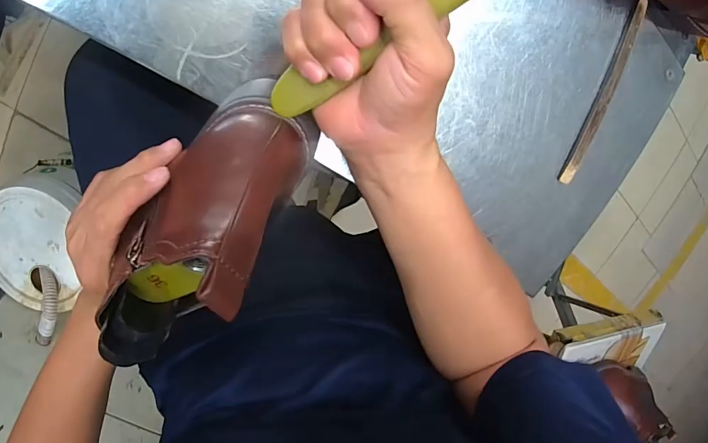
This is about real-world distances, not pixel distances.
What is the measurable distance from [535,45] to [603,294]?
5.204ft

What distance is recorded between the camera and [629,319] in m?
0.683

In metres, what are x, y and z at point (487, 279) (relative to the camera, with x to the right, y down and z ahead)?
(0.096, 0.041, 0.299)

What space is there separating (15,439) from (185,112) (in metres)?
0.357

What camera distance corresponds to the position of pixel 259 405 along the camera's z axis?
1.002ft

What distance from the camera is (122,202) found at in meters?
0.219

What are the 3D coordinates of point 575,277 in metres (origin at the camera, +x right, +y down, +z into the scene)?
(0.872, 0.216, 1.527)

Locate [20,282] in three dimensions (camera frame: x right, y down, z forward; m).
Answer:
(-0.728, 0.139, 0.740)

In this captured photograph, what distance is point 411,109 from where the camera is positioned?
217mm

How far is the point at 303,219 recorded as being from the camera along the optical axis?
1.558 feet

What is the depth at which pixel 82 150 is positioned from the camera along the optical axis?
382 millimetres

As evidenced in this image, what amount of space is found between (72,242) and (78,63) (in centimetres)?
24.0

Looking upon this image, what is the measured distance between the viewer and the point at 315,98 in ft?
0.789

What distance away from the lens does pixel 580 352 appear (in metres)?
0.630

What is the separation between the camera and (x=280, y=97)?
0.245 m
